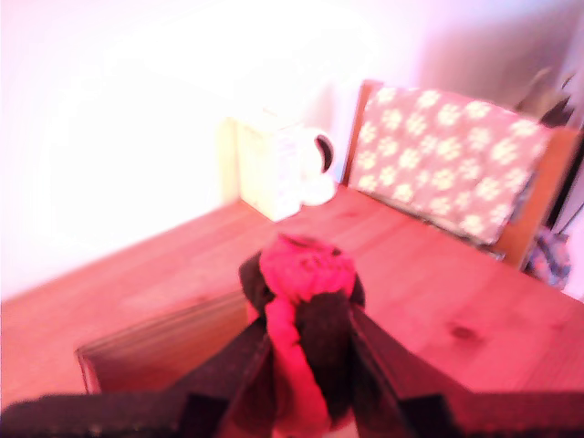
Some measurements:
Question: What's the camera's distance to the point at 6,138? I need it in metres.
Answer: Roughly 0.424 metres from the viewpoint.

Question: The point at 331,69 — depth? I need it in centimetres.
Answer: Estimated at 68.0 centimetres.

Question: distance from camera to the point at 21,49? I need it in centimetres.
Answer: Looks like 40.0 centimetres.

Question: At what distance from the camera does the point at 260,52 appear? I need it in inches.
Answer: Somewhere near 22.8 inches.

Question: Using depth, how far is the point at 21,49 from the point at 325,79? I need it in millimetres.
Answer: approx 428 millimetres

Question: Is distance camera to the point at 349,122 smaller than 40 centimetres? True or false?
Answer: False

